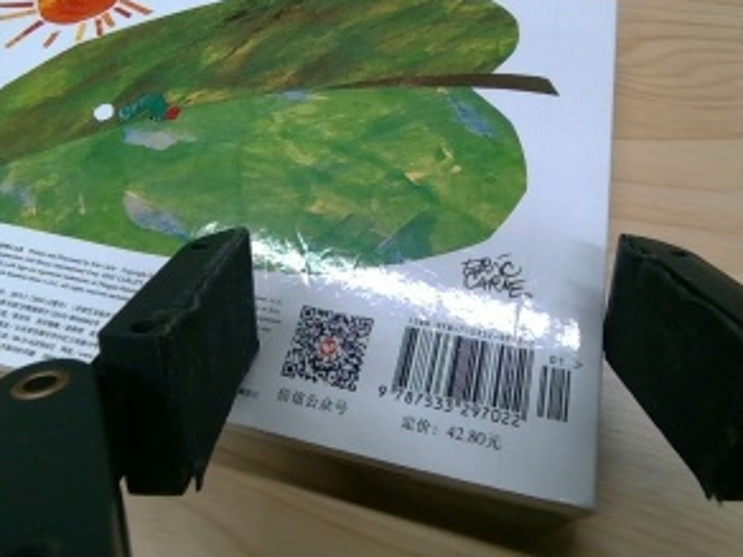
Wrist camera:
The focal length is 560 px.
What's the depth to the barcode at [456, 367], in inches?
approximately 3.6in
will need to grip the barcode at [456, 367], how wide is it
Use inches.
approximately 0.4in
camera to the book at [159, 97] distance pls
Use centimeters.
approximately 13.7cm
